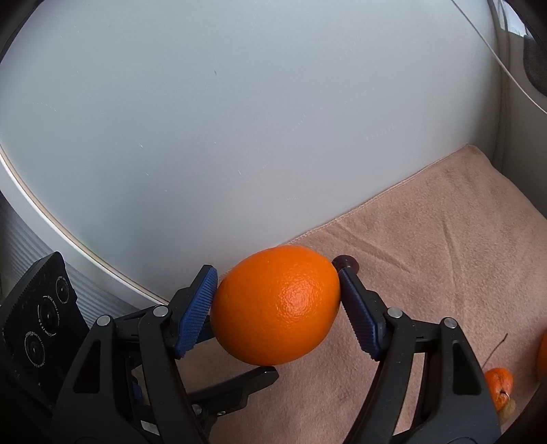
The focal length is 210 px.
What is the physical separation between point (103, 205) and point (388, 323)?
0.215m

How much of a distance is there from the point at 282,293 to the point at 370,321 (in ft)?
0.126

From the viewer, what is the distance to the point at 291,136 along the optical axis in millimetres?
158

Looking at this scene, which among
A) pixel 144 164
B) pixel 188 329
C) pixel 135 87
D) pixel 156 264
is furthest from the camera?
pixel 156 264

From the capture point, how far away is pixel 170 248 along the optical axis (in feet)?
0.635

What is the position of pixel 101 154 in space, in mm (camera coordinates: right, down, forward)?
(-132, -46, 115)

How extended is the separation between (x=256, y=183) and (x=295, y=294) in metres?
0.114

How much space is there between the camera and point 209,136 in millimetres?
136

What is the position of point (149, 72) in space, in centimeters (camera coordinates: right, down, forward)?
(-8.0, -9.2, 9.4)

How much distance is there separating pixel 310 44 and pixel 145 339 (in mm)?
184

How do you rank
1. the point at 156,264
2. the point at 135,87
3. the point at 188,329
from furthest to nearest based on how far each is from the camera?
the point at 156,264 > the point at 135,87 > the point at 188,329

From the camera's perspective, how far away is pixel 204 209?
176 millimetres

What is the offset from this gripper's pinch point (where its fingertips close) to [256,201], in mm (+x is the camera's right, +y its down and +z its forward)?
(-17, -49, 63)

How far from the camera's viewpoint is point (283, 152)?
166 millimetres

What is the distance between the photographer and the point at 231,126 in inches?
5.36

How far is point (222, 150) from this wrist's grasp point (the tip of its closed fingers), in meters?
0.094

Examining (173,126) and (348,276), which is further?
(173,126)

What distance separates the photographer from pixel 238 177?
0.167m

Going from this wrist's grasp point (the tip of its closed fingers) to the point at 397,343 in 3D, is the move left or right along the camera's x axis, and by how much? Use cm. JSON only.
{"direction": "right", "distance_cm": 4.1}

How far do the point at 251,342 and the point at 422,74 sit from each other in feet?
0.893

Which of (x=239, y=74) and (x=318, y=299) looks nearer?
(x=318, y=299)

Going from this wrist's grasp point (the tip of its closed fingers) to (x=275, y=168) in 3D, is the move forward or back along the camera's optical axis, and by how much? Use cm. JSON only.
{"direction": "forward", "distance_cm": 4.5}

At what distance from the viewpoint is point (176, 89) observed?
0.107 meters

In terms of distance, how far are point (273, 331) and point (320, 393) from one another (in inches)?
5.25

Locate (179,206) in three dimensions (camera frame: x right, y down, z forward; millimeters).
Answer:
(-80, -8, 166)

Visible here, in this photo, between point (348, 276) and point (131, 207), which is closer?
point (348, 276)

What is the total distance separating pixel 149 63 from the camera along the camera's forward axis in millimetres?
90
